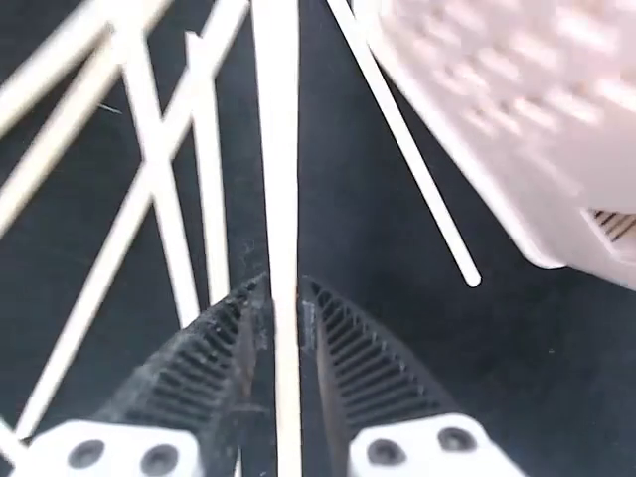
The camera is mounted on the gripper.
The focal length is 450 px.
[request] Out of point column 129, row 51 and point column 625, row 400, which is closer in?
[reply] point column 129, row 51
[request] Out of point column 616, row 381 and point column 113, row 241, which is closer in?
[reply] point column 113, row 241
[request] Out of point column 44, row 148 and point column 472, row 407, which is closer in?
[reply] point column 44, row 148
[request] Need depth of point column 216, row 199 from the camera. I need it in cm. Round it.
[reply] 18
[request] Work out how far point column 113, row 241 is from point column 44, row 148. I need it in cm. Round it.
[reply] 4
